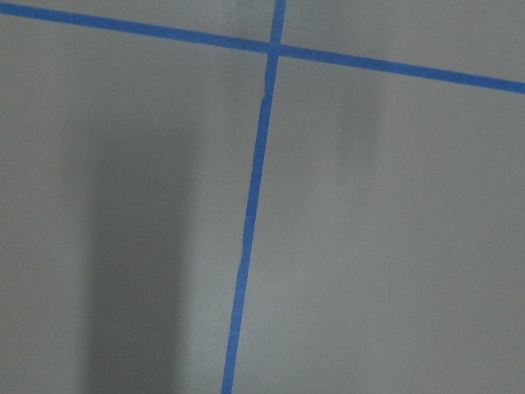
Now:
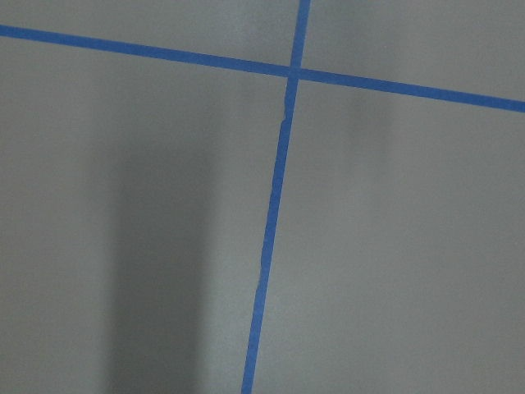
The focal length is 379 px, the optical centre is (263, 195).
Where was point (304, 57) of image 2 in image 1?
[284, 32]
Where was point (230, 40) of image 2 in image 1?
[208, 15]
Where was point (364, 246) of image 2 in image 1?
[345, 225]
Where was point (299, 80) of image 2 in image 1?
[279, 57]
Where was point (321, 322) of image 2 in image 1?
[303, 302]
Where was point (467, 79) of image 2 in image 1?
[448, 56]
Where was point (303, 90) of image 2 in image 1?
[284, 67]
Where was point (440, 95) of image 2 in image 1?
[421, 73]
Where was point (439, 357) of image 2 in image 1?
[420, 336]
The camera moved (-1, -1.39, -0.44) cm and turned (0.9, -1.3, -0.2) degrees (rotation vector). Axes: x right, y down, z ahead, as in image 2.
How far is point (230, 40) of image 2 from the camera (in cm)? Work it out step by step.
Same point in image 1: (208, 15)
Lens distortion: small
Without the rotation = (208, 15) rotated by (-0.9, 1.3, 0.2) degrees = (218, 23)
Parallax in y = 23 - 40 = -17 px
Pixels from centre = 23 - 195 = -172 px
Depth = (focal length * move down - pixels from centre * move ahead) / parallax = (379 * (-1.39) - (-172) * (-0.44)) / (-17) = (-526.81 - 75.68) / (-17) = -602.49 / (-17) = 35.4 cm
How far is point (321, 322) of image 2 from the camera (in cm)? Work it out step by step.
Same point in image 1: (303, 302)
Lens distortion: small
Without the rotation = (303, 302) rotated by (-0.9, 1.3, 0.2) degrees = (312, 309)
Parallax in y = 309 - 322 = -13 px
Pixels from centre = 309 - 195 = 114 px
Depth = (focal length * move down - pixels from centre * move ahead) / parallax = (379 * (-1.39) - 114 * (-0.44)) / (-13) = (-526.81 - (-50.16)) / (-13) = -476.65 / (-13) = 36.7 cm
